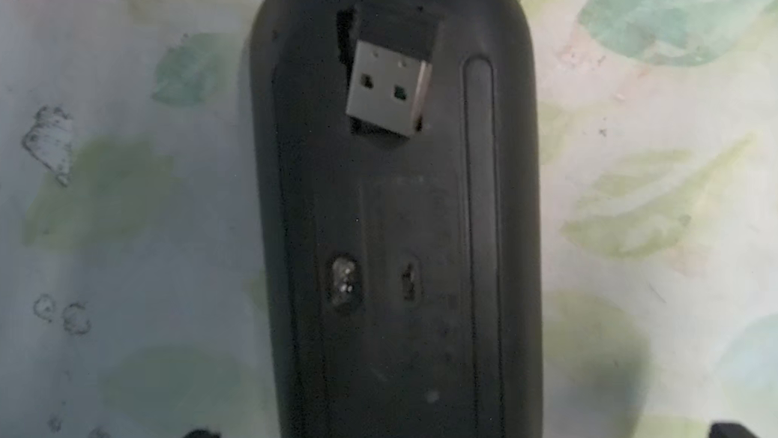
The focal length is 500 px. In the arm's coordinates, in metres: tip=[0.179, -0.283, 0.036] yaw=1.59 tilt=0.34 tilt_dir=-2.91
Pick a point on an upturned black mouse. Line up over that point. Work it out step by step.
Upturned black mouse: pixel (399, 290)
Going straight down, the gripper lands at: (465, 431)
Gap right in the image ~ -0.012 m
Gap up in the image ~ 0.026 m
Image right, in the arm's axes = (cos(yaw), sin(yaw)) = (cos(1.59), sin(1.59)) = (-0.019, 1.000)
Image up, in the arm's axes = (-sin(yaw), cos(yaw)) = (-1.000, -0.019)
Move = gap right * image right + gap up * image up = -0.012 * (-0.019, 1.000) + 0.026 * (-1.000, -0.019) = (-0.026, -0.012) m
New position = tip + move = (0.179, -0.283) + (-0.026, -0.012) = (0.153, -0.295) m
Length of the move = sqrt((-0.026)**2 + (-0.012)**2) = 0.029 m
Lined up before moving (within 0.02 m)? 0.029 >= 0.02, so no
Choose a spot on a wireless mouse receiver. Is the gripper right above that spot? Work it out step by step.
Wireless mouse receiver: pixel (388, 88)
Going straight down, the gripper lands at: (465, 431)
Gap right in the image ~ -0.014 m
Gap up in the image ~ 0.061 m
Image right, in the arm's axes = (cos(yaw), sin(yaw)) = (cos(1.59), sin(1.59)) = (-0.019, 1.000)
Image up, in the arm's axes = (-sin(yaw), cos(yaw)) = (-1.000, -0.019)
Move = gap right * image right + gap up * image up = -0.014 * (-0.019, 1.000) + 0.061 * (-1.000, -0.019) = (-0.061, -0.015) m
New position = tip + move = (0.179, -0.283) + (-0.061, -0.015) = (0.118, -0.298) m
Length of the move = sqrt((-0.061)**2 + (-0.015)**2) = 0.063 m
Lined up (within 0.02 m)? 0.063 >= 0.02, so no
